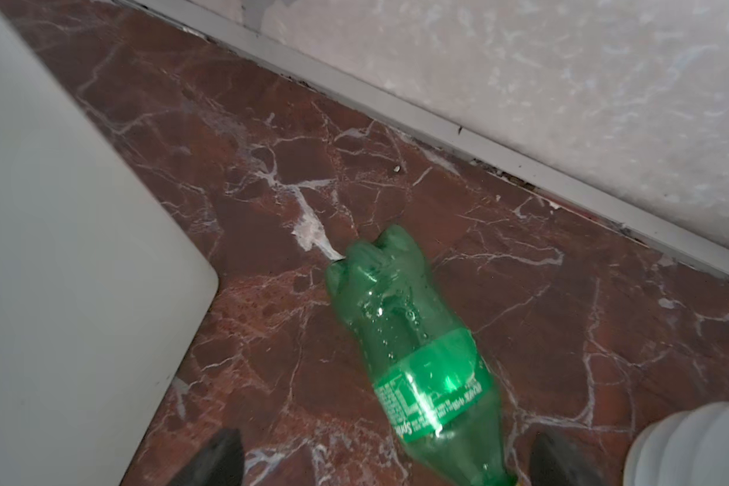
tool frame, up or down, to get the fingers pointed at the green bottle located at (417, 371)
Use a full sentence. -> For pointing at the green bottle located at (417, 371), the required vertical shift in gripper coordinates is down.
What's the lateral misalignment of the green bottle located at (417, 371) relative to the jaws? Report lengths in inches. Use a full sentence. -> For the fingers to line up with the green bottle located at (417, 371), the hand should shift 0.8 in right.
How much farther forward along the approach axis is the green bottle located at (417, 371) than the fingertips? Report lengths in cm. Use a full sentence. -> For the fingertips to be even with the green bottle located at (417, 371), the arm must advance 8.5 cm.
